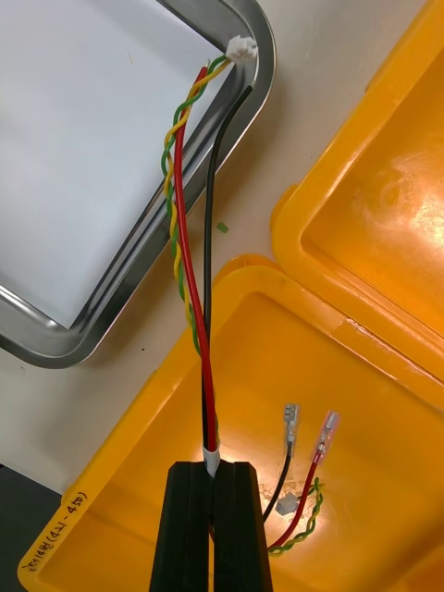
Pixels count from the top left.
So which is further, pixel x=241, y=214 or pixel x=61, y=401? Return JSON. -> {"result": "pixel x=61, y=401"}
Taking 30cm as the threshold, is pixel x=159, y=40 beyond it from the camera? Return JSON. -> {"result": false}
Tell me the distance from the viewpoint to pixel x=165, y=312. I need it in cm. Return JSON. -> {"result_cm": 27.3}
How far off is pixel x=231, y=359 from whoever took this picture? I need it in cm. Return JSON. -> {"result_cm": 28.0}
